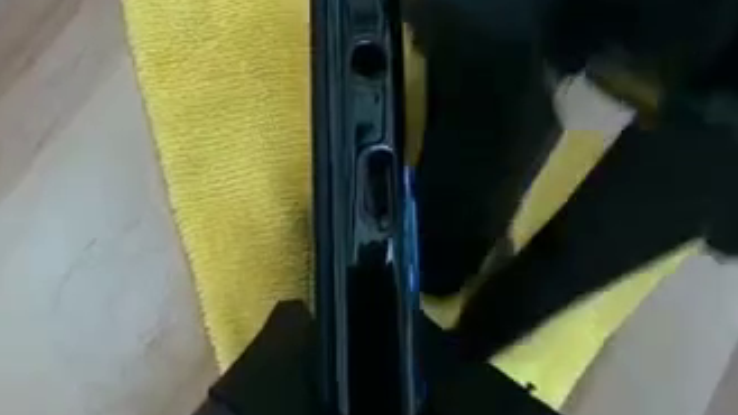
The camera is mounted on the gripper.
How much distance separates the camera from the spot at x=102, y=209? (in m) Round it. around 0.21 meters
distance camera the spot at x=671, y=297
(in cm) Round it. around 26 centimeters
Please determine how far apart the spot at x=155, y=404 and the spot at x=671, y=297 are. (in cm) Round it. around 18 centimeters
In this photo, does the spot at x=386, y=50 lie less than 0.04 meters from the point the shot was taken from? nope
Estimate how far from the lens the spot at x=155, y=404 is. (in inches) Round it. around 8 inches
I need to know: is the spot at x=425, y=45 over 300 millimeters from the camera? nope
